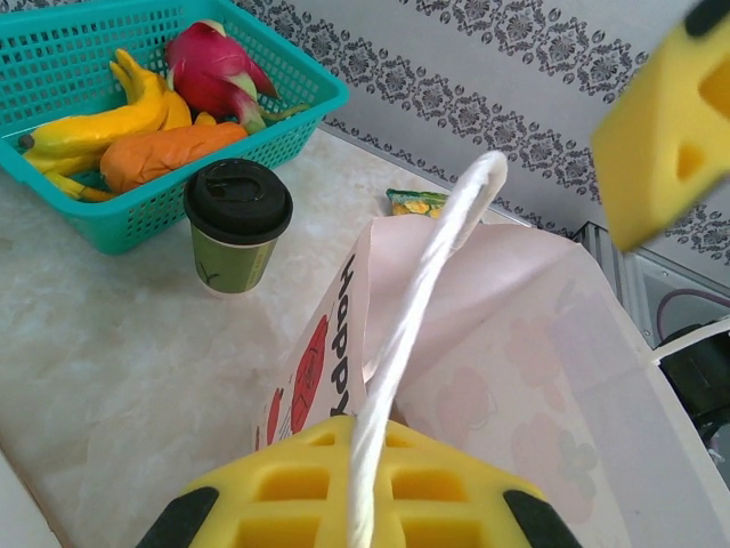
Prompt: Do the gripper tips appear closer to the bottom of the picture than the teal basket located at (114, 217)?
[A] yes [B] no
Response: [A]

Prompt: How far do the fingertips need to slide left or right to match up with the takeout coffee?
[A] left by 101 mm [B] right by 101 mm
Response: [A]

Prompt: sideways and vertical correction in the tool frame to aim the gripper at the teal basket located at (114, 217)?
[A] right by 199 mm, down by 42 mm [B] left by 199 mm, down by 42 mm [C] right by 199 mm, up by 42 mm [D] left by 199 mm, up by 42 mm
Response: [B]

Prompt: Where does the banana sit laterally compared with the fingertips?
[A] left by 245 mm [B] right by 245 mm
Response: [A]

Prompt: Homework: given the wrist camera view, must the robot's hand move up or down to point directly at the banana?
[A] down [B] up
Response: [B]

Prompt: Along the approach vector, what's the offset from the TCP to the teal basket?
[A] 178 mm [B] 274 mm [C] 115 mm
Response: [B]

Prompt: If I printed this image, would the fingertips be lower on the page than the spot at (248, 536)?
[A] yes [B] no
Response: [B]

